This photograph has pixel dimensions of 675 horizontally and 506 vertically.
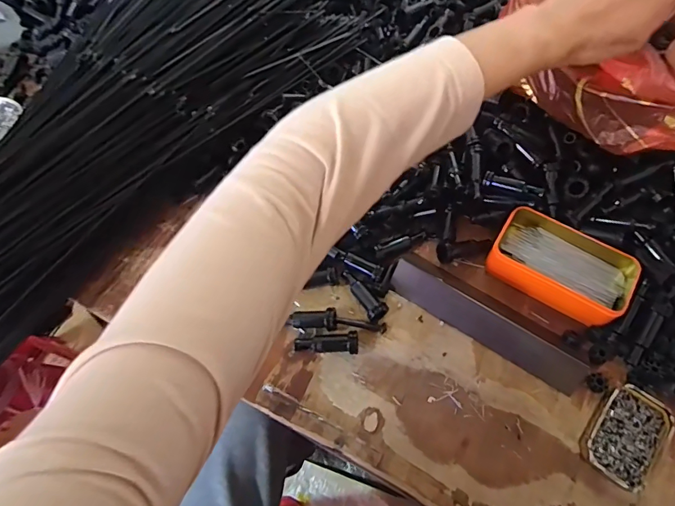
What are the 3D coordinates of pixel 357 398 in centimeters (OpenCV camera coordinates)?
(2.2, 14.8, 43.7)

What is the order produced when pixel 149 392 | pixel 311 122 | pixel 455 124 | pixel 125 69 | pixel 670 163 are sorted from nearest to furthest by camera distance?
pixel 149 392 → pixel 311 122 → pixel 455 124 → pixel 670 163 → pixel 125 69

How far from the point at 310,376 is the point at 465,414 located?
0.16 meters

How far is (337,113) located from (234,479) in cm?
42.4

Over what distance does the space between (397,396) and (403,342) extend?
57mm

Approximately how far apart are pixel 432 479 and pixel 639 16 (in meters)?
0.43

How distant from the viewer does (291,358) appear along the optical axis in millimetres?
459

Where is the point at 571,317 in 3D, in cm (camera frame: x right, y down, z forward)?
(25.4, 7.0, 44.1)

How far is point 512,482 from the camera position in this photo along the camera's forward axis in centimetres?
39.2

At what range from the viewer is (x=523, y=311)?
1.529 feet

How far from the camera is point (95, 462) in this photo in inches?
7.14

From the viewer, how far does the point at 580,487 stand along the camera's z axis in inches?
15.09

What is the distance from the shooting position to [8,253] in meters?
0.46

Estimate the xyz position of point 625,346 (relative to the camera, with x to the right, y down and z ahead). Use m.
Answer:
(0.297, 0.097, 0.416)

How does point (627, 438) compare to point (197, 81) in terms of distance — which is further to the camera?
point (197, 81)

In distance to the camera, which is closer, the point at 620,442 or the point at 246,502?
the point at 620,442

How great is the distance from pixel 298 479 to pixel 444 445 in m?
0.77

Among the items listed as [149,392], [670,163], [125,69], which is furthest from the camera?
[125,69]

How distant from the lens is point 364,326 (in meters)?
0.46

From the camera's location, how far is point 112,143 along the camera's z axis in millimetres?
486

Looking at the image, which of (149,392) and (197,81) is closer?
(149,392)

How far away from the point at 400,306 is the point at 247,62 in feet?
1.11

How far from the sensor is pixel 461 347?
44.8 centimetres
